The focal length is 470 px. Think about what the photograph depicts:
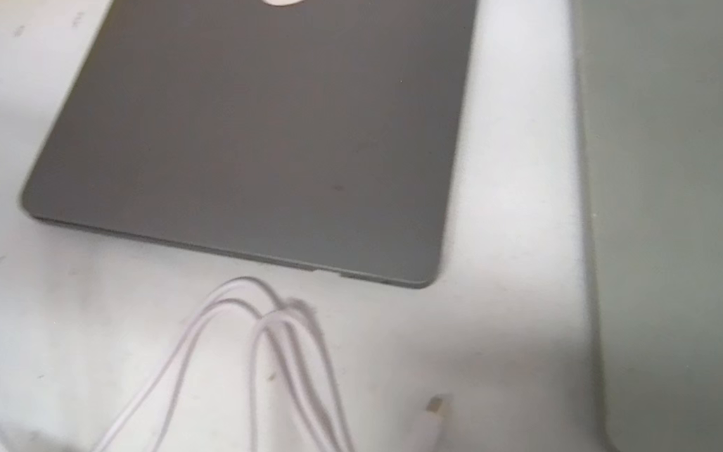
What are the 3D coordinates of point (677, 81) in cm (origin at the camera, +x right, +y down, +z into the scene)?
(14.4, -6.0, 24.5)

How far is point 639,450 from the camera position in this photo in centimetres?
17.7

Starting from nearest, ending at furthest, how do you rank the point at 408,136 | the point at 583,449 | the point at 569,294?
the point at 583,449 < the point at 569,294 < the point at 408,136

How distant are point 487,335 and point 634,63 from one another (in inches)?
5.66

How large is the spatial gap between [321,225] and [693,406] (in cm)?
15.8

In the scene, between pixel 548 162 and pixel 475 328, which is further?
pixel 548 162

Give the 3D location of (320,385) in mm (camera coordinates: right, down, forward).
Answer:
(-18, 64, 196)

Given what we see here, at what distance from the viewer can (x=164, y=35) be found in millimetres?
271

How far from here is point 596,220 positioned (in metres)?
0.215

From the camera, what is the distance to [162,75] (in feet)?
0.848

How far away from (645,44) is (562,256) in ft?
0.360

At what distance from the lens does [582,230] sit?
0.225 meters

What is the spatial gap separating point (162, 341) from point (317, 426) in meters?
0.081

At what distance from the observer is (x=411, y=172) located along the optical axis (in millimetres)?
227

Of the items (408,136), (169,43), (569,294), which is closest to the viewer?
(569,294)

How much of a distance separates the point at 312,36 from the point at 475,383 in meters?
0.184

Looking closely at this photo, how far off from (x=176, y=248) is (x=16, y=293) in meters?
0.084

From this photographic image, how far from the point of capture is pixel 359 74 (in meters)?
0.253

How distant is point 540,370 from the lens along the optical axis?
7.79 inches

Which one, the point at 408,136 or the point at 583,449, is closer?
the point at 583,449

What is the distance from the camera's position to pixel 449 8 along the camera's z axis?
270 millimetres

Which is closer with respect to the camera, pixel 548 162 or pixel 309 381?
pixel 309 381

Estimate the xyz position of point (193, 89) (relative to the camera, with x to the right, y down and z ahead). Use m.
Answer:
(-0.091, -0.066, 0.254)
